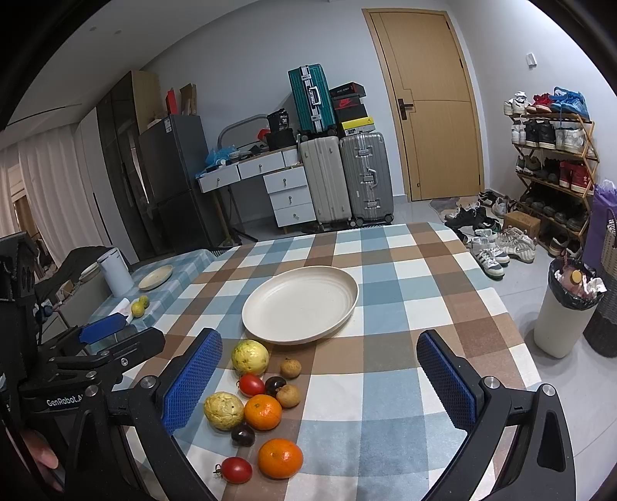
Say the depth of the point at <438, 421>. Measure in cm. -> 18.1cm.
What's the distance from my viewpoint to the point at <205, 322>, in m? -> 0.419m.
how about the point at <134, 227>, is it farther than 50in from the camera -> Yes.
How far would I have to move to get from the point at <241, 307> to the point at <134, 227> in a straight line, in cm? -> 283.4cm.
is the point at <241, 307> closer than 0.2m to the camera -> No.
